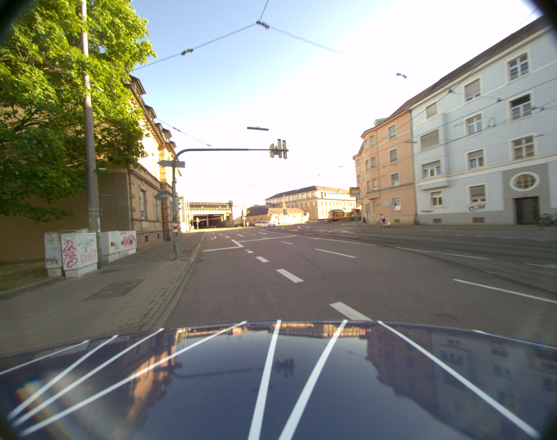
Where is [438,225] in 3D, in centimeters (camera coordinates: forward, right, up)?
(2257, 1831, -32)

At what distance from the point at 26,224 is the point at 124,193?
4.74 meters

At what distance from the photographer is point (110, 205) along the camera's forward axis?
11.7 m

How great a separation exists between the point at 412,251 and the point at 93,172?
13326 mm

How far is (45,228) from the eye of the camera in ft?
35.2

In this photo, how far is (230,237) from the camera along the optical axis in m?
23.2

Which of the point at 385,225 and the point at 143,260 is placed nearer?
the point at 143,260

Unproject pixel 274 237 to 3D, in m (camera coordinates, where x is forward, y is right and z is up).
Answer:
(19.10, -0.53, -1.54)

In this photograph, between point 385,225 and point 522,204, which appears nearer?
point 522,204

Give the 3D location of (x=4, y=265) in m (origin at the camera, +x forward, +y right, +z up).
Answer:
(9.80, -13.78, -2.17)

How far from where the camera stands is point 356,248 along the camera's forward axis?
33.3ft

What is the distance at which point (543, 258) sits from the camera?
6.29m

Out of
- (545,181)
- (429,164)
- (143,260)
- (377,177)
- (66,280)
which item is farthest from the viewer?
(377,177)

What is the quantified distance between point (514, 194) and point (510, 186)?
75 centimetres

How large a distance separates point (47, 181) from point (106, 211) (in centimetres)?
648

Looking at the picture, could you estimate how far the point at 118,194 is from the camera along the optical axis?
1180cm

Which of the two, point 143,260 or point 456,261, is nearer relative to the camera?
point 456,261

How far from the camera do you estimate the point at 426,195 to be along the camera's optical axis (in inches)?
931

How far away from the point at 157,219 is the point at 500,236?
25.9 m

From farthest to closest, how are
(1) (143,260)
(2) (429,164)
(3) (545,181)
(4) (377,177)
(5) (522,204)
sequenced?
1. (4) (377,177)
2. (2) (429,164)
3. (5) (522,204)
4. (3) (545,181)
5. (1) (143,260)

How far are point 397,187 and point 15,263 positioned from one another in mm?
35319

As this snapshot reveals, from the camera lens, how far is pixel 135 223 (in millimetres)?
12781

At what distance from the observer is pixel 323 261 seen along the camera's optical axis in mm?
7702
